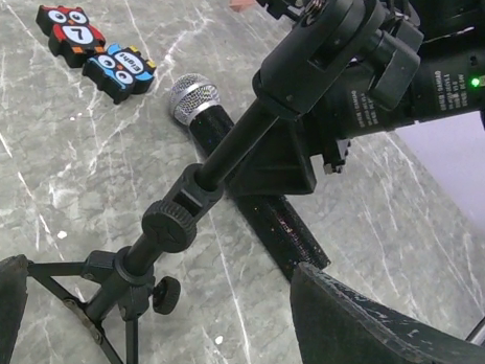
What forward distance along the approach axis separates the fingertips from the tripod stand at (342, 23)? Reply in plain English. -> Around 3.8 centimeters forward.
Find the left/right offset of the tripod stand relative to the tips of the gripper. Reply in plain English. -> 5.1 centimeters to the right, more or less.
